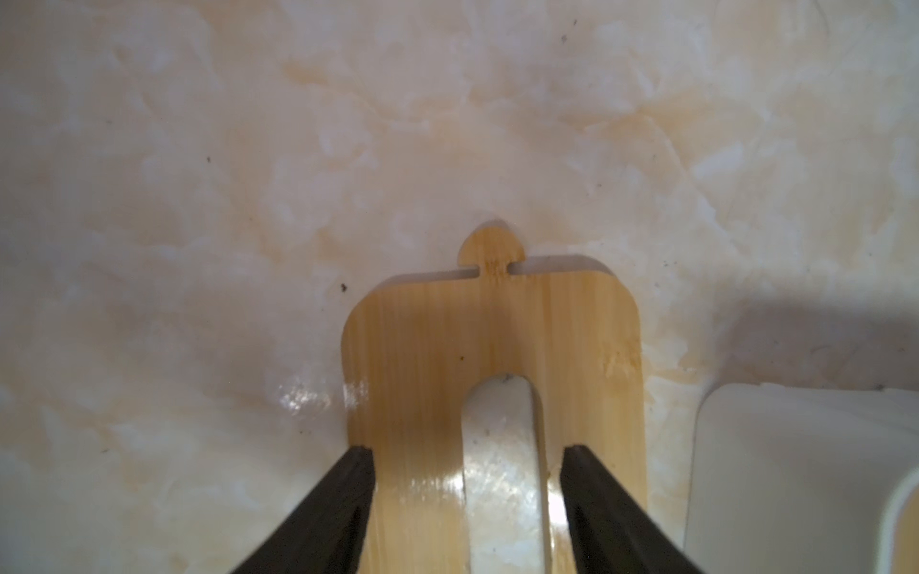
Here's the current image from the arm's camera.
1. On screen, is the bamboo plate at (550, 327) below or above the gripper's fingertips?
above
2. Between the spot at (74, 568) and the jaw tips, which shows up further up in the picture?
the jaw tips
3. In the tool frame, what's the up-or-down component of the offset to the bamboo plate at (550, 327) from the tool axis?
2.1 centimetres up
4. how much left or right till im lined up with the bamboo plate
3.1 centimetres right
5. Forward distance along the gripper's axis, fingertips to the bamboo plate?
3.7 centimetres
